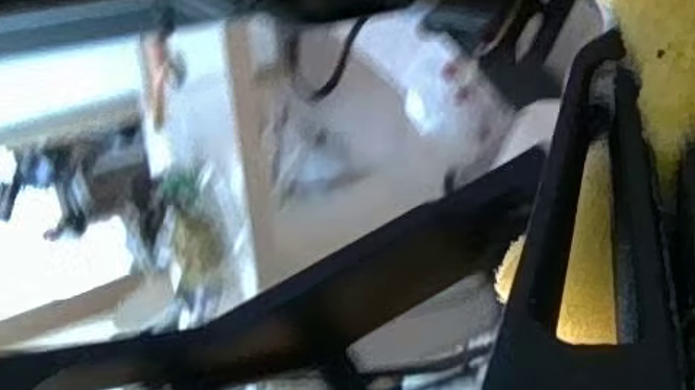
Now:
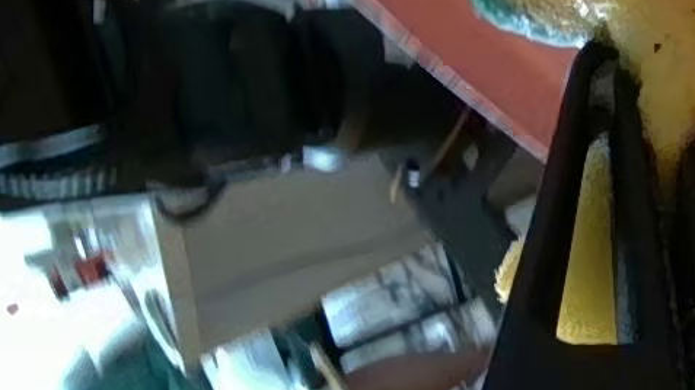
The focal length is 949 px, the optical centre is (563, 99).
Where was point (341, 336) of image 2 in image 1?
out of view
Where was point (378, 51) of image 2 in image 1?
out of view
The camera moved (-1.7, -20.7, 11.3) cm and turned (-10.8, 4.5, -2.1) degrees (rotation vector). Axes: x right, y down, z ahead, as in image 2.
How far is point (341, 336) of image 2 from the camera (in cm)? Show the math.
Same point in image 1: out of view, so can't triangulate
Depth: about 210.1 cm
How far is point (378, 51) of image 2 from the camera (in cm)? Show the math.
Same point in image 1: out of view, so can't triangulate
Depth: about 46.8 cm
